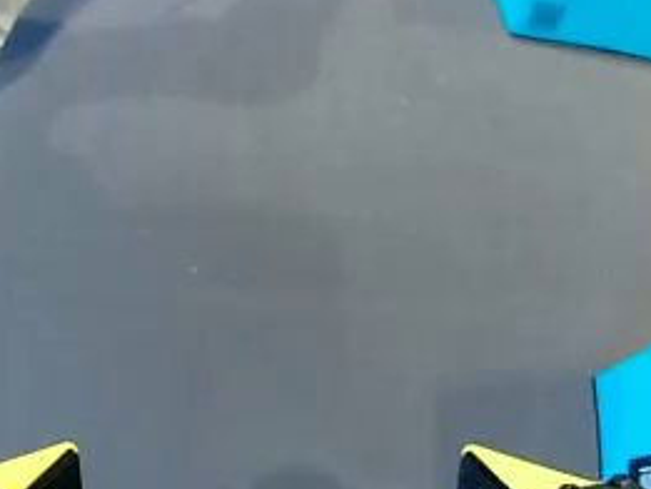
camera depth of the spot at pixel (347, 81) (centimeters)	53.1
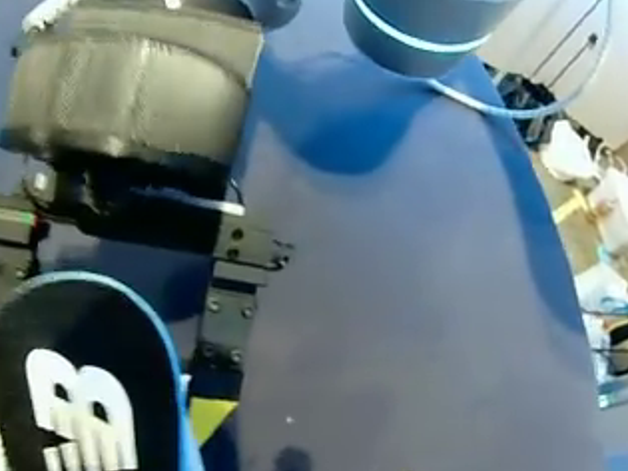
camera depth of the spot at pixel (555, 320) (centimeters)	33.1
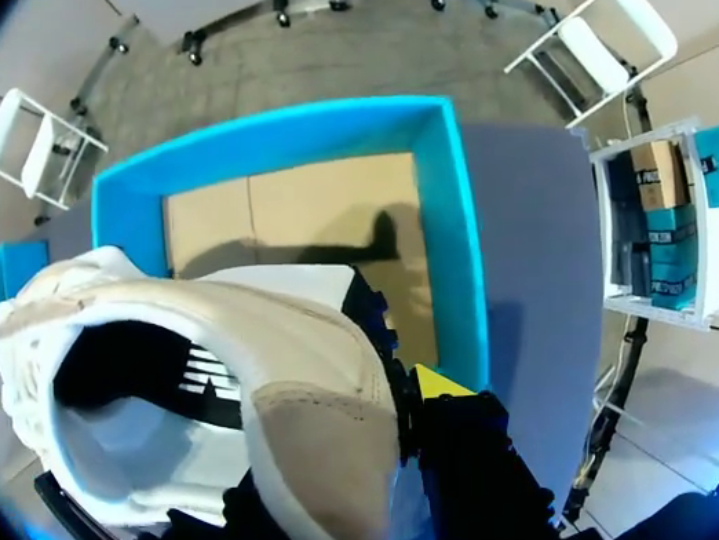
camera depth of the spot at pixel (525, 336) (centimeters)	36.8
